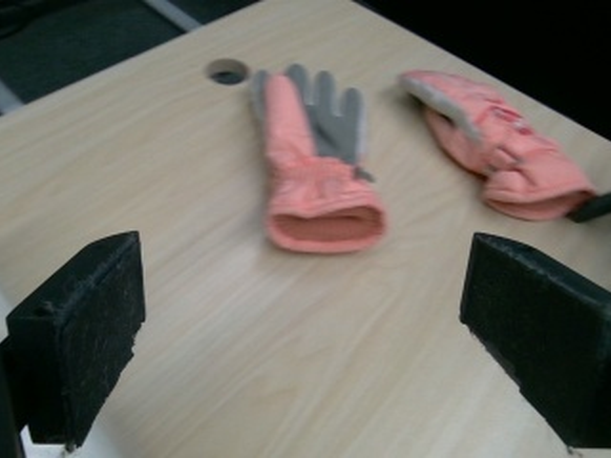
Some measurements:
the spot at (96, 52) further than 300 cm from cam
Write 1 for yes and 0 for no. 0
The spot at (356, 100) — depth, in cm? Roughly 42.3 cm
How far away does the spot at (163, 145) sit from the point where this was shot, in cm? Roughly 37.8 cm
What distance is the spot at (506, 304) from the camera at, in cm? Roughly 8.7 cm
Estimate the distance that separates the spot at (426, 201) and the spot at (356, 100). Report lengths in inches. Roughly 4.9 in
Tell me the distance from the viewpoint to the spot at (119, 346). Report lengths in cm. Roughly 7.9 cm
